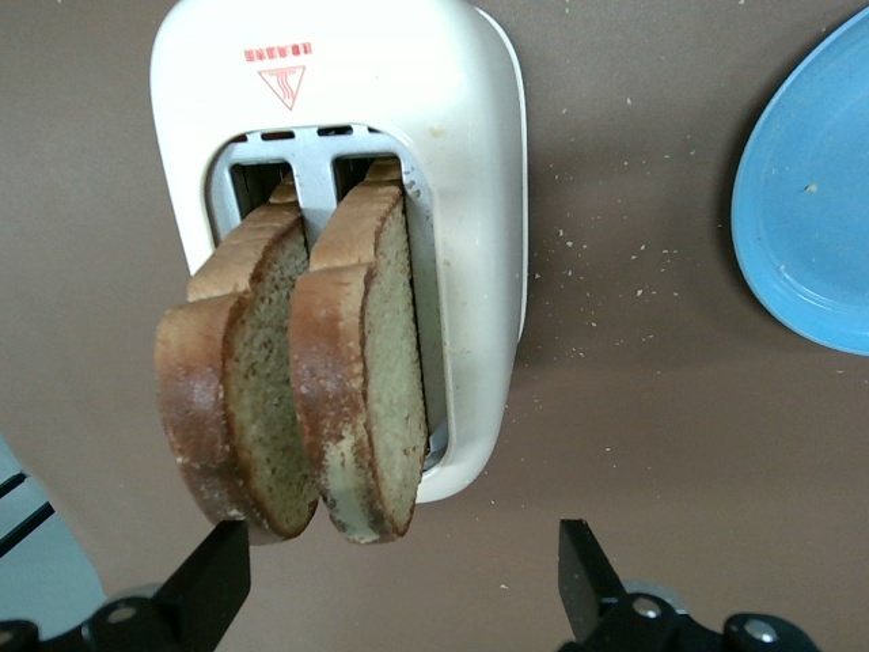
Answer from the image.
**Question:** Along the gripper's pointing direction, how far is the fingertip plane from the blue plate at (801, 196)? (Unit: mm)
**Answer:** 145mm

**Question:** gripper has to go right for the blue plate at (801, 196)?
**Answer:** Yes

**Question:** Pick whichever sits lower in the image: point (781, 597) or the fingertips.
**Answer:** Point (781, 597)

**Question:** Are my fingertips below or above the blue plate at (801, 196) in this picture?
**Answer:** Below

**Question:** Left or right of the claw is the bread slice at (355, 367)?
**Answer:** Left

